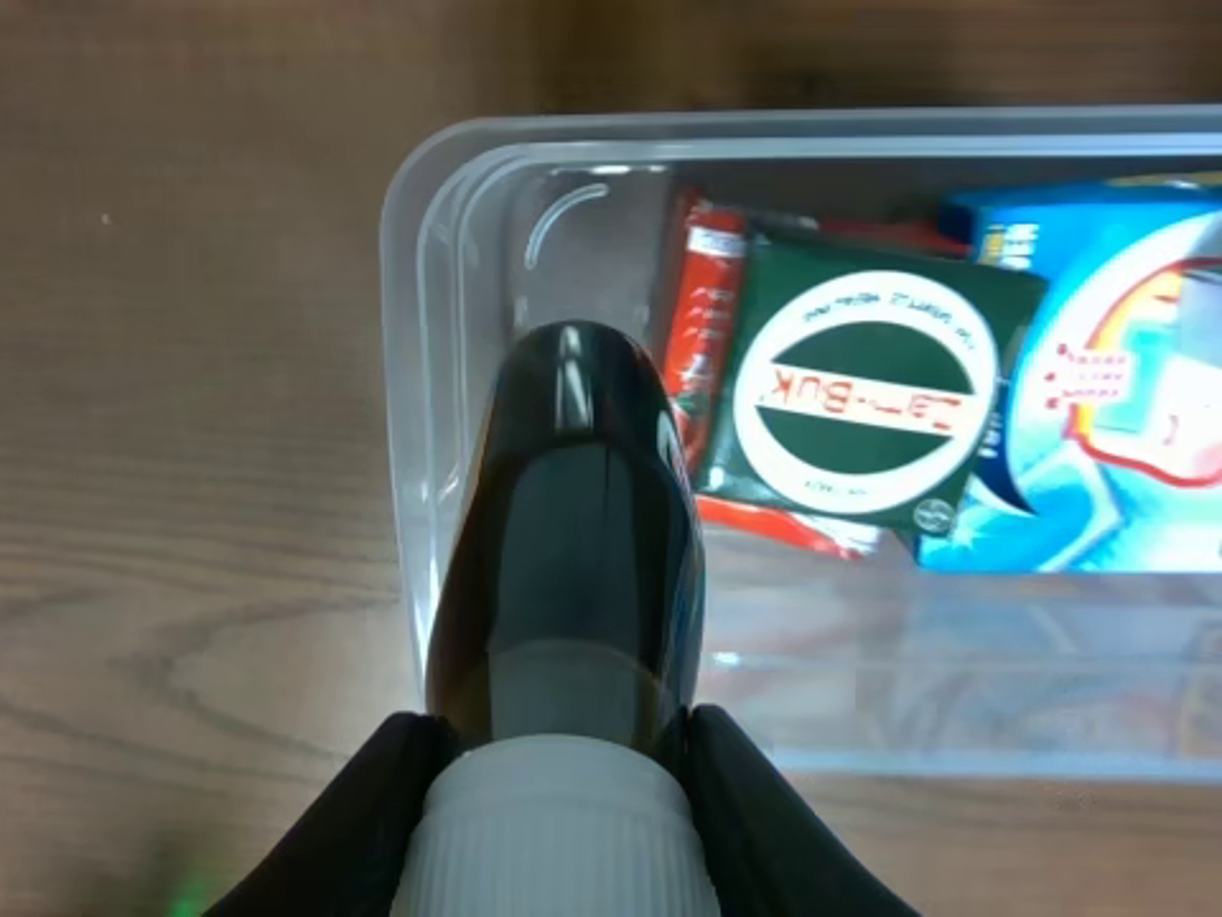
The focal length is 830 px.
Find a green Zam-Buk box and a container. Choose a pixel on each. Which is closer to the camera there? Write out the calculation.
Green Zam-Buk box: pixel (877, 329), depth: about 17.3 cm
Container: pixel (889, 671), depth: about 28.2 cm
Compare the depths: 17.3 < 28.2
Closer to the camera: green Zam-Buk box
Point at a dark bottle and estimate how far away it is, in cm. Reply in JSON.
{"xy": [571, 599], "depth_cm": 9.5}
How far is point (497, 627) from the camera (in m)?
0.09
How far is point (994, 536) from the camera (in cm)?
22.9
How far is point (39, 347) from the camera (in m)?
0.26
